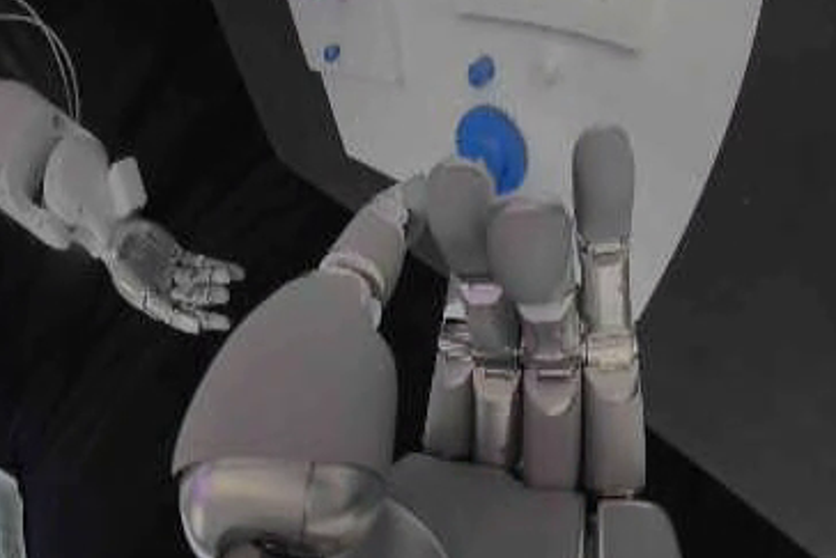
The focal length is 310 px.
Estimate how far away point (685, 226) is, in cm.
14.8
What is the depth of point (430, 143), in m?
0.277
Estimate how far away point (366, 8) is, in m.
0.210
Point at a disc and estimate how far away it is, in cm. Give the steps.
Position in the image: (488, 145)
Endpoints: (463, 114), (525, 176)
Apparent span = sqrt((525 - 463)^2 + (176 - 114)^2) = 88 px
Physical span: about 5.7 cm
Distance from the camera = focal length * physical span / apparent span = 310 * 5.7 / 88 = 20.1 cm
